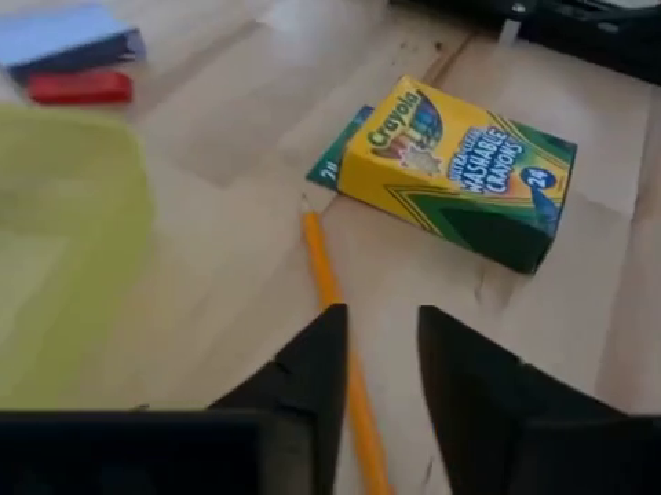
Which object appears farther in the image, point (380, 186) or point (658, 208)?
point (658, 208)

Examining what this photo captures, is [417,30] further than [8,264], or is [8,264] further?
[417,30]

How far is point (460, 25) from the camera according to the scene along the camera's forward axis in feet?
1.188

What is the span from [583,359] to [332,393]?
146 millimetres

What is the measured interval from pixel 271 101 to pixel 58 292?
0.525 feet

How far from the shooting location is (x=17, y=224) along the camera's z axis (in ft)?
0.623

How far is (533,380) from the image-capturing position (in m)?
0.066

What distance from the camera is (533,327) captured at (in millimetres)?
184

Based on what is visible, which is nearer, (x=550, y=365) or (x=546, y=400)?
(x=546, y=400)

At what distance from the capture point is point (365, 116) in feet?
0.856

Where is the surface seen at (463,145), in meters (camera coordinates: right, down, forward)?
(0.064, -0.049, 0.213)

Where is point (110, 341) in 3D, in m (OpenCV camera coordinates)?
(-0.077, 0.033, 0.157)

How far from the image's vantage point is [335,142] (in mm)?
248

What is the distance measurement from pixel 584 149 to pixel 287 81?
19.1 cm

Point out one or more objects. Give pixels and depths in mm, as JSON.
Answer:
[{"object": "loose orange pencil", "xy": [324, 274], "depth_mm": 187}, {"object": "flat green-and-yellow cardboard crayon box", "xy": [450, 168], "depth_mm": 201}]

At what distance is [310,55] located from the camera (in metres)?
0.307

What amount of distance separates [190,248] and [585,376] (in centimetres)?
16.9

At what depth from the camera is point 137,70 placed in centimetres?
27.5
